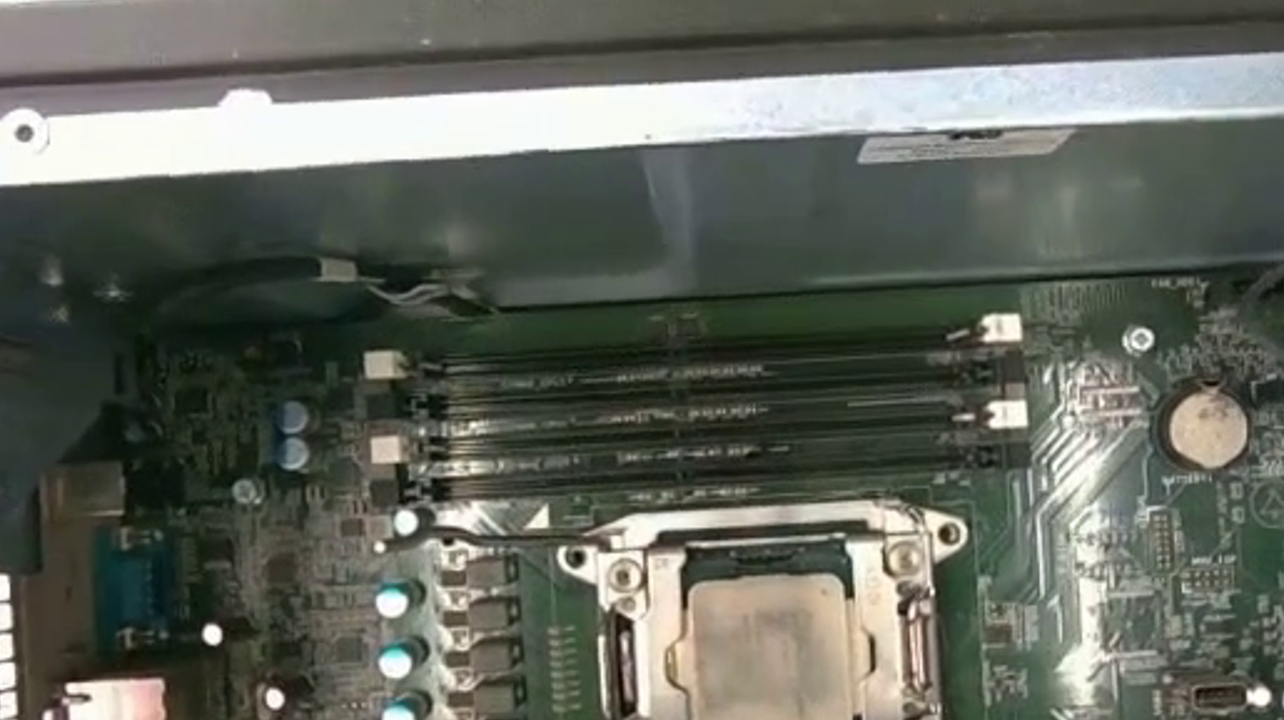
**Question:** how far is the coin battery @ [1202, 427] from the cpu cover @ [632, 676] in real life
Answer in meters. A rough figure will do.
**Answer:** Approximately 0.15m.

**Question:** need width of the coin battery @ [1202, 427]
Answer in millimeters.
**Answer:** Approximately 23mm.

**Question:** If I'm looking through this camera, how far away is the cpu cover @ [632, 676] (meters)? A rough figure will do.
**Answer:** Approximately 0.24m.

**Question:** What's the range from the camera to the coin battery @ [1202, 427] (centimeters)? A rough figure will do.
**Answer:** Approximately 25cm.

